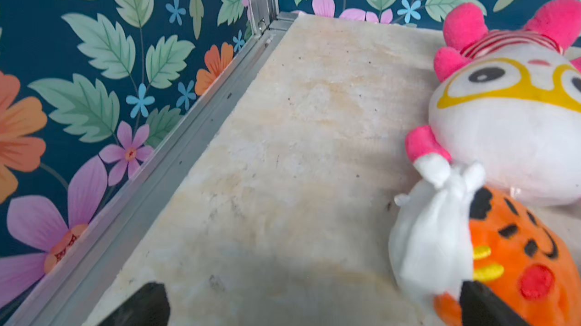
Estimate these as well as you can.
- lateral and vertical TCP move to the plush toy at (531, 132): Right: 12.4 centimetres, then up: 0.3 centimetres.
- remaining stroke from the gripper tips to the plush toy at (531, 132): 9.5 centimetres.
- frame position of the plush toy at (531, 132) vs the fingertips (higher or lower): Higher.
